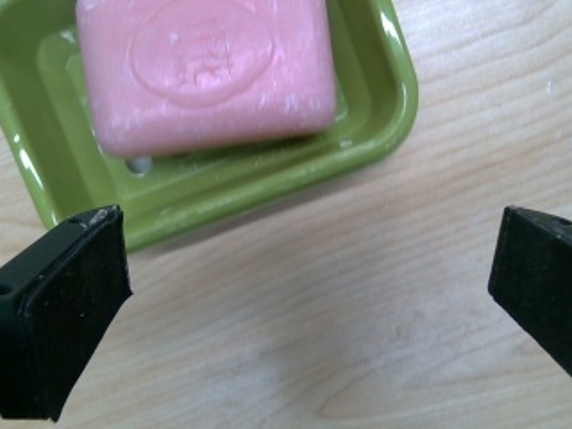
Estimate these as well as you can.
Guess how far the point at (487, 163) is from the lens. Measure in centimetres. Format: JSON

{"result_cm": 15.7}

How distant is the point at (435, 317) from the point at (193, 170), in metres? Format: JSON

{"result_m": 0.116}

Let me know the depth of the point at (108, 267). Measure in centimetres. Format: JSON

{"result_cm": 7.9}

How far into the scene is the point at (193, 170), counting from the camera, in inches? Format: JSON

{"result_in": 5.8}

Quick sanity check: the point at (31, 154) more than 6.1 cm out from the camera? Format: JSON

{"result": true}

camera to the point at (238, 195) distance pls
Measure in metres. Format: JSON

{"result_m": 0.120}

